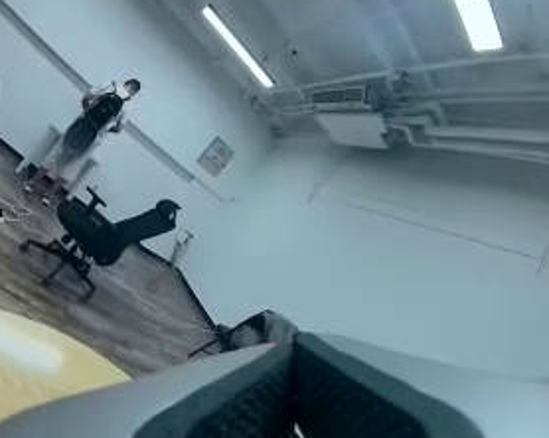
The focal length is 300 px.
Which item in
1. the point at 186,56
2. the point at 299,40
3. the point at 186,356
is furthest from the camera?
the point at 186,56

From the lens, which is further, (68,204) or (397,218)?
(397,218)

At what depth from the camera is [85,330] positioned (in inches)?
81.94

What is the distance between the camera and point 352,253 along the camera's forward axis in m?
3.390

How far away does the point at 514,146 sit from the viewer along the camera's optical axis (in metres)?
2.109

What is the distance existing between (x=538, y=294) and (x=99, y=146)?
6.058 meters

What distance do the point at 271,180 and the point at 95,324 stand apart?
3.921 meters

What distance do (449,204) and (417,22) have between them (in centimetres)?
197.6

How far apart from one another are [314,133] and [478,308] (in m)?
4.223

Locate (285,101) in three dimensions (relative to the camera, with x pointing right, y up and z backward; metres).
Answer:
(0.181, 2.160, -5.199)

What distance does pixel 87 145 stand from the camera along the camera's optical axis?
3.745m

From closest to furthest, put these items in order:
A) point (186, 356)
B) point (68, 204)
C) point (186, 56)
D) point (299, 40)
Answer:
point (68, 204)
point (186, 356)
point (299, 40)
point (186, 56)

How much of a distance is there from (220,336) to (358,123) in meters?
3.051

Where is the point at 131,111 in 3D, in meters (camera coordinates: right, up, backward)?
(-2.509, 1.819, -4.733)

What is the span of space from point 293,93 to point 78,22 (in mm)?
3856

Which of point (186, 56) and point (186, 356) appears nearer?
point (186, 356)

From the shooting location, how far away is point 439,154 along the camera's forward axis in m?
3.250

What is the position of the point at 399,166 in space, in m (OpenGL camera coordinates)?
(1.623, 0.666, -3.607)

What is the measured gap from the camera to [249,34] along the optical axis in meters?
4.000

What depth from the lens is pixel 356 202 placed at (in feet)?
12.415

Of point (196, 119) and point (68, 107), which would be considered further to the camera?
point (196, 119)

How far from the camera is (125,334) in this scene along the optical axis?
2.492 meters

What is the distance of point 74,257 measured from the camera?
8.404 ft
